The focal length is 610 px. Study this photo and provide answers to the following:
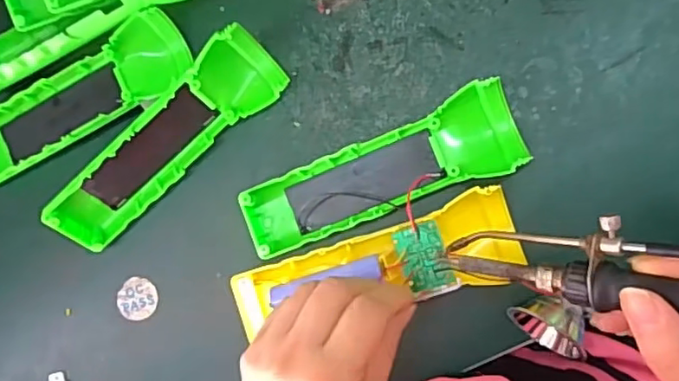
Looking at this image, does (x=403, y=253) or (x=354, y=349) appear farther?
(x=403, y=253)

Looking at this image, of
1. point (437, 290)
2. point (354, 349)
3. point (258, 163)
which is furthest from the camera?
point (258, 163)

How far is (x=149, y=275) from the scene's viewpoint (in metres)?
0.383

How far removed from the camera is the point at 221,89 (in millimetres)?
368

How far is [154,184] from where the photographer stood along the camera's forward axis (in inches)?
14.86

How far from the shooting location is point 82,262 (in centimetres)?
38.5

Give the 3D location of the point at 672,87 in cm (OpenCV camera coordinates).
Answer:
(18.4, -5.7, 33.6)

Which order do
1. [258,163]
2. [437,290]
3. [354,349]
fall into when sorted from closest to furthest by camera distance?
[354,349], [437,290], [258,163]

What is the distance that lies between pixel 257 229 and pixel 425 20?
0.524 feet

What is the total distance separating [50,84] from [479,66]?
0.872ft

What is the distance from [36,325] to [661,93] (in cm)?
40.5

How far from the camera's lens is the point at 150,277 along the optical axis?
0.383 metres

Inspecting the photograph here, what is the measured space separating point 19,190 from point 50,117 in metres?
0.053

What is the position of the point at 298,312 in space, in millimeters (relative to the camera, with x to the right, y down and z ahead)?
(-19, 56, 279)

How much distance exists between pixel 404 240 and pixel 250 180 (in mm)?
104

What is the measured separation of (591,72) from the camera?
34.4 centimetres

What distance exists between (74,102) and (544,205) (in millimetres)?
297

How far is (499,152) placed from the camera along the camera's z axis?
0.343m

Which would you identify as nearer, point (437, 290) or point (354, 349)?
point (354, 349)

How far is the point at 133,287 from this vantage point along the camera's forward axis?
1.257 ft

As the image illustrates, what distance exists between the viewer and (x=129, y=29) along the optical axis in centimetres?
36.8

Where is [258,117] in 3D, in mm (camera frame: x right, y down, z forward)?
(-50, -45, 373)
